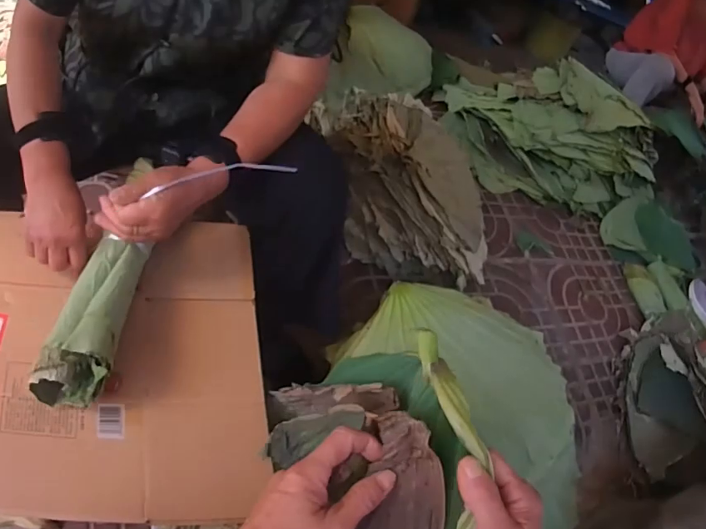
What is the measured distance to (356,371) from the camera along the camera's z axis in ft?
1.406

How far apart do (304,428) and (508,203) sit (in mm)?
1020

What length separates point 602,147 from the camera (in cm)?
121.4

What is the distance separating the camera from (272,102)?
0.562 m

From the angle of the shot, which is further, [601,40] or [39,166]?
[601,40]

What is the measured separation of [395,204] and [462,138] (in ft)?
1.625

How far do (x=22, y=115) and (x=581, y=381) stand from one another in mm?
1096

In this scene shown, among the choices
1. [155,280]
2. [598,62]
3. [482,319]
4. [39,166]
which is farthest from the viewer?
[598,62]

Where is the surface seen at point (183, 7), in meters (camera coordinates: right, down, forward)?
(-0.190, -0.294, 0.510)

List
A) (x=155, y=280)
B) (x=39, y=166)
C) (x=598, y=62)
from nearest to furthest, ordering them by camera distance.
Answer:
(x=39, y=166)
(x=155, y=280)
(x=598, y=62)

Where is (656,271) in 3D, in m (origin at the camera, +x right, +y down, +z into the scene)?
(0.799, 0.026, 1.174)

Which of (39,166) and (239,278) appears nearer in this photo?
(39,166)

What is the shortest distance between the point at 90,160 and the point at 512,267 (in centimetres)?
92.7

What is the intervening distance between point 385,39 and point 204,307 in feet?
3.796

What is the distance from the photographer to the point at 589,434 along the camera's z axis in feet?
3.032

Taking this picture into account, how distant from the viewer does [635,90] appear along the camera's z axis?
4.541ft

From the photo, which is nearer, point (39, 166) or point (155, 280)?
point (39, 166)

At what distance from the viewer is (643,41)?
142.2 cm

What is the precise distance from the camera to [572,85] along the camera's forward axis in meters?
1.218

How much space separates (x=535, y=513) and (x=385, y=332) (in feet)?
1.500

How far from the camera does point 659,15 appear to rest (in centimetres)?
135.8

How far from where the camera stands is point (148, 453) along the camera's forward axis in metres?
0.462

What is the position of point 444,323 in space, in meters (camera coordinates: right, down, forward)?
(0.139, 0.089, 0.762)
